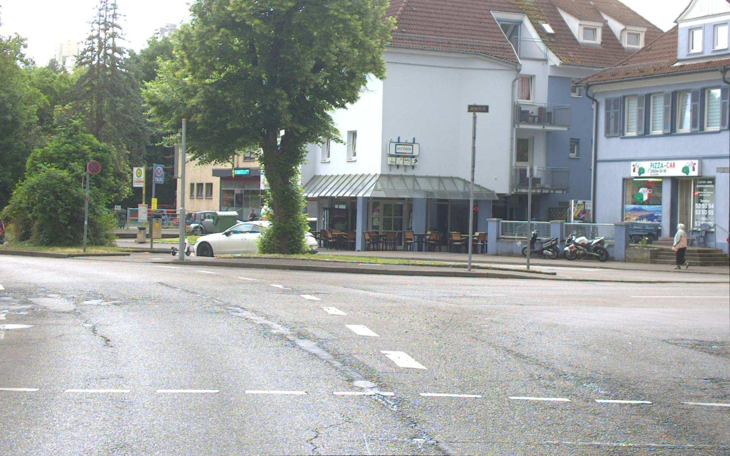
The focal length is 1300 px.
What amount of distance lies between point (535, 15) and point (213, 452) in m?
56.0

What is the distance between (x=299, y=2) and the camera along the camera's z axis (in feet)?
109

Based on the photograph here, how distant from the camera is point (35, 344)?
13901mm

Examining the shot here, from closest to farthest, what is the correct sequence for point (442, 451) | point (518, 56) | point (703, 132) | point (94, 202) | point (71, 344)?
point (442, 451), point (71, 344), point (94, 202), point (703, 132), point (518, 56)

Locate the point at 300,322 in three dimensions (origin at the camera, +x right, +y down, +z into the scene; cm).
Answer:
(-81, 128, 1701)

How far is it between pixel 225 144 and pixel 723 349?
24551mm

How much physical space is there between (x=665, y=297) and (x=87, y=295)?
38.9 ft

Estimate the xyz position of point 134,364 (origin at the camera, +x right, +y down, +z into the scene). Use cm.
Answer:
(-217, 134, 1240)

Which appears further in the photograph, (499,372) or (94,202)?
(94,202)

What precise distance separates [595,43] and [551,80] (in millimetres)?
3446

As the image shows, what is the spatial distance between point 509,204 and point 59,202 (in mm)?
25047

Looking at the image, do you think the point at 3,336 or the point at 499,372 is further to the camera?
the point at 3,336

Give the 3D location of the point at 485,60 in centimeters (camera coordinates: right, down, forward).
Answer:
(548, -720, 5801)

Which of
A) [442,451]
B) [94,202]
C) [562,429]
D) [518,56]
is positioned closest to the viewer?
[442,451]

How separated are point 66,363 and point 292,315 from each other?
609cm

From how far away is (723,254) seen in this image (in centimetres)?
4711

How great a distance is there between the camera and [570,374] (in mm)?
12460

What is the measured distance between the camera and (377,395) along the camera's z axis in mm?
10588

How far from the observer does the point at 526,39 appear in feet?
196

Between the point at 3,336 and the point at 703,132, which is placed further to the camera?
the point at 703,132

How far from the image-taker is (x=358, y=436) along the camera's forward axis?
28.3ft

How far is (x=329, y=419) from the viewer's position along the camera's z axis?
9272 mm

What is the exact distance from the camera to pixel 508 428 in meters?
9.15
